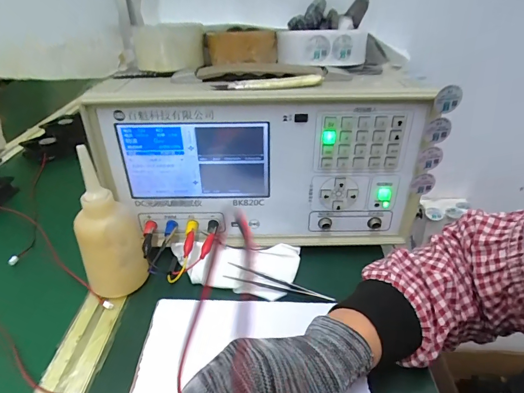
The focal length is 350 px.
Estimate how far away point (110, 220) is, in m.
0.340
